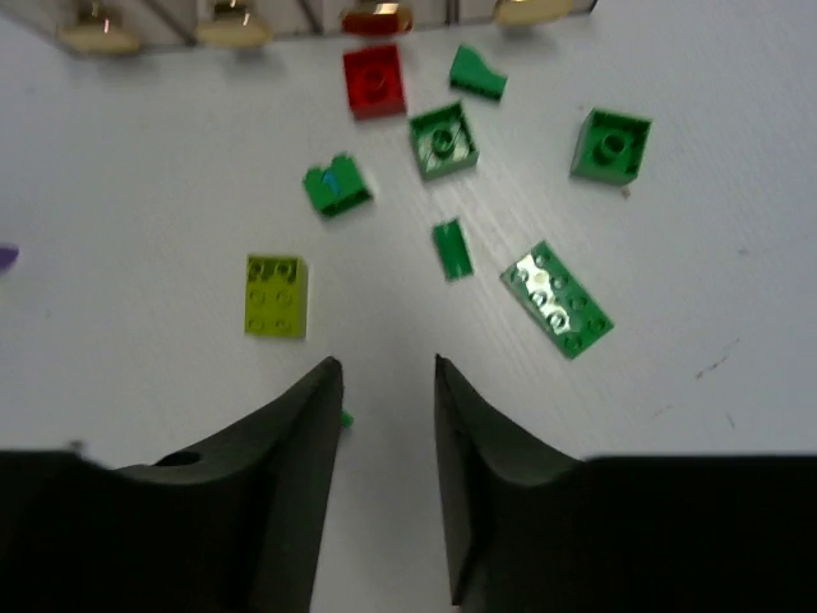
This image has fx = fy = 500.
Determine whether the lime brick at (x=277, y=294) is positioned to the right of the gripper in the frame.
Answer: no
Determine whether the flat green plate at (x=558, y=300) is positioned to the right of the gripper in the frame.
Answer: yes
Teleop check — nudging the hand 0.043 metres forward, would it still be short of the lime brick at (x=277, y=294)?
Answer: yes
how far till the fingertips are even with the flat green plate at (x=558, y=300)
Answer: 10.4 centimetres
